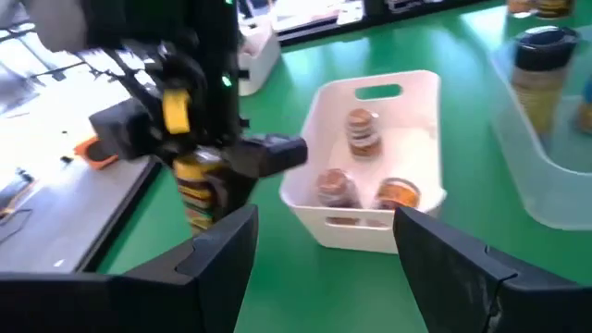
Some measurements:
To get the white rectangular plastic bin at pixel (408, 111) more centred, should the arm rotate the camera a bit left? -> no
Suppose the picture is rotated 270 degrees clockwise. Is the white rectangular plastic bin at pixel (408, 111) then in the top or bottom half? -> top
